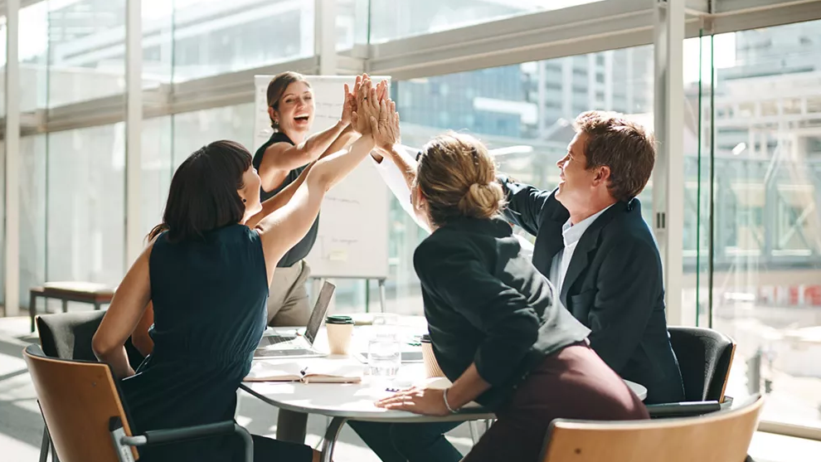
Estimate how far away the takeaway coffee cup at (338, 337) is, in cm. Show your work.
Endpoints: (339, 314), (339, 355)
Actual size ≈ 12.5 cm
Size in pixels = 355 − 314 = 41 px
Focal length ≈ 900 px
Distance from the camera = focal length × actual size / size in pixels = 900 × 12.5 / 41 = 274.4 cm
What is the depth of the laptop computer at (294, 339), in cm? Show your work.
Endpoints: (255, 355), (335, 288)
Actual size ≈ 34.3 cm
Size in pixels = √((335 − 255)² + (355 − 288)²) = 104 px
Distance from the camera = focal length × actual size / size in pixels = 900 × 34.3 / 104 = 296.8 cm
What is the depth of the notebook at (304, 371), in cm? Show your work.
Endpoints: (249, 371), (363, 371)
Actual size ≈ 31.6 cm
Size in pixels = 363 − 249 = 114 px
Distance from the camera = focal length × actual size / size in pixels = 900 × 31.6 / 114 = 249.5 cm
